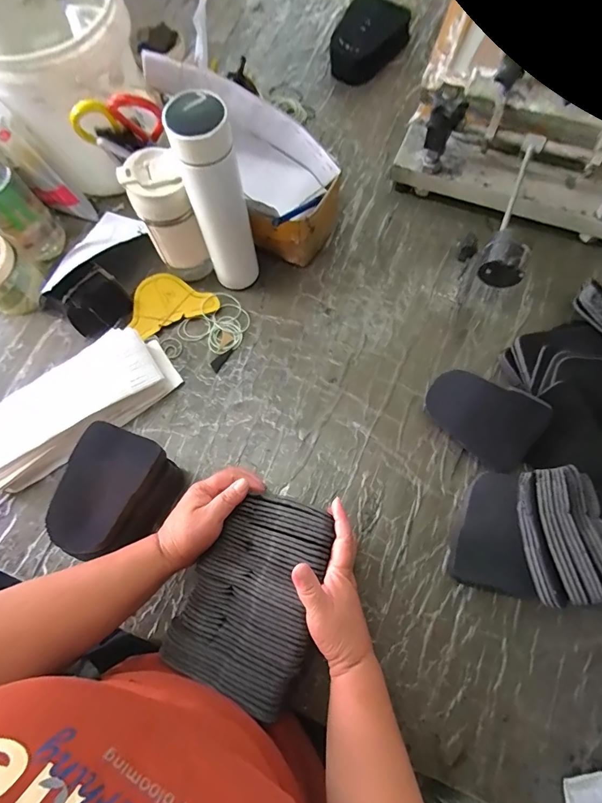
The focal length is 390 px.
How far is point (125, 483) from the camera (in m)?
0.427
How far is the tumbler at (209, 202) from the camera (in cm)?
48.4
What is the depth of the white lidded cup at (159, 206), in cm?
52.3
